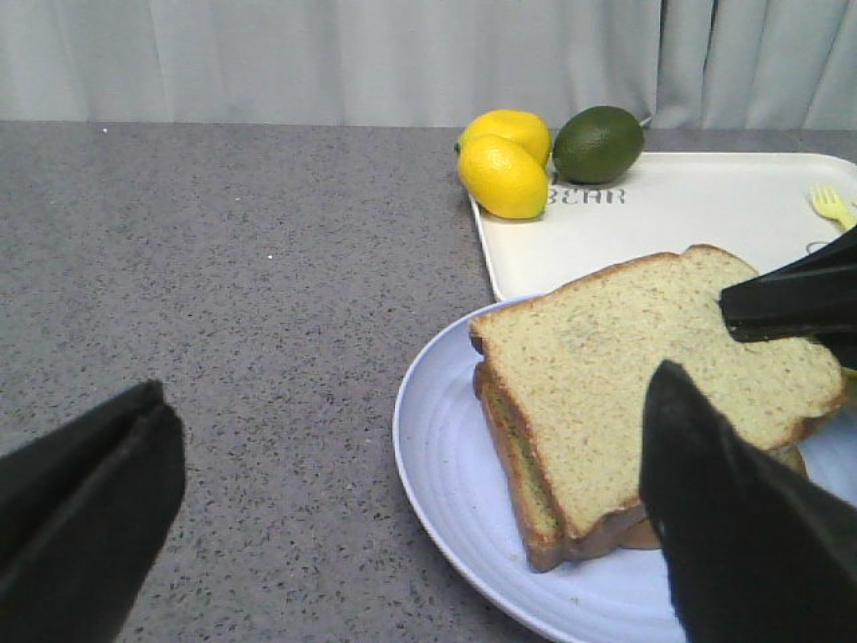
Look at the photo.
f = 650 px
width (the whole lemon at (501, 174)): 5.2cm
